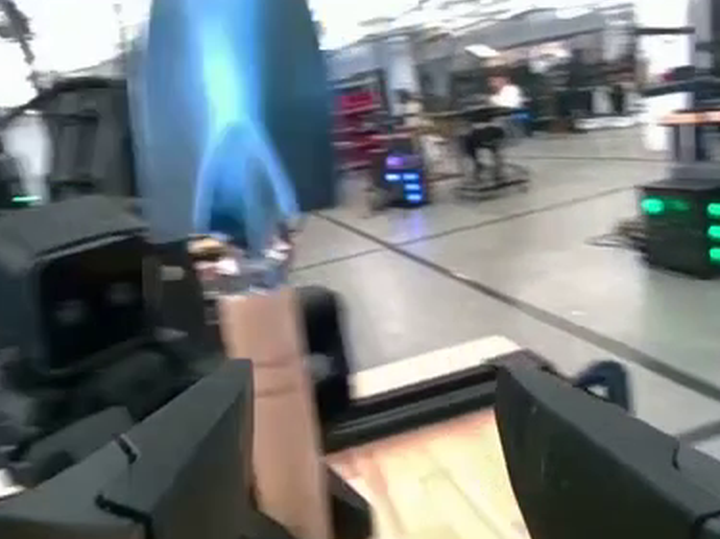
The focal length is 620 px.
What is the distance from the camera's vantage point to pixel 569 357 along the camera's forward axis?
8.910 feet

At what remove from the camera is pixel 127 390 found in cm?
18.9

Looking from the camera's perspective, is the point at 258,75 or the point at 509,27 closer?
the point at 258,75

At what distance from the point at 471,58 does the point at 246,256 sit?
6.009 metres

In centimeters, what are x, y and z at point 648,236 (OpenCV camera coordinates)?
(159.1, -18.0, 356.6)

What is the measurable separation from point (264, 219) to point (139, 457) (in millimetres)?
76

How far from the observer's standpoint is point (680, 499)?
0.064m

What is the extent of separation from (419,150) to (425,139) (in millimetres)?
120

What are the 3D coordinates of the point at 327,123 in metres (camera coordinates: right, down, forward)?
(-0.008, -0.033, 0.144)

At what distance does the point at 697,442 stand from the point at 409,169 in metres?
4.379

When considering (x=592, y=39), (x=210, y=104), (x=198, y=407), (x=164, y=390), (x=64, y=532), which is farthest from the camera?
(x=592, y=39)

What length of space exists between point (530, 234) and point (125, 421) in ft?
15.704

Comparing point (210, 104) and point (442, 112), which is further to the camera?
point (442, 112)

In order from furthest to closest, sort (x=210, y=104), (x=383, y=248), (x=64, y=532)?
(x=383, y=248), (x=210, y=104), (x=64, y=532)

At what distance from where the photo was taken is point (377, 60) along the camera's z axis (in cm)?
577.4

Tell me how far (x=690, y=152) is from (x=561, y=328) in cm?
142.9

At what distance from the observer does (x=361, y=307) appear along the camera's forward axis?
3.850 m

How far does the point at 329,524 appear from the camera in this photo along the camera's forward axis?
0.162m

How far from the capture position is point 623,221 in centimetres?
455.4

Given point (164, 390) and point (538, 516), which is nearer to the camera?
point (538, 516)

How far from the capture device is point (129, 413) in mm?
182

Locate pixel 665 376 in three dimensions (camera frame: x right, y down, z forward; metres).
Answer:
(1.146, 0.406, 2.411)

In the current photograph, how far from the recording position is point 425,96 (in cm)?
587.5
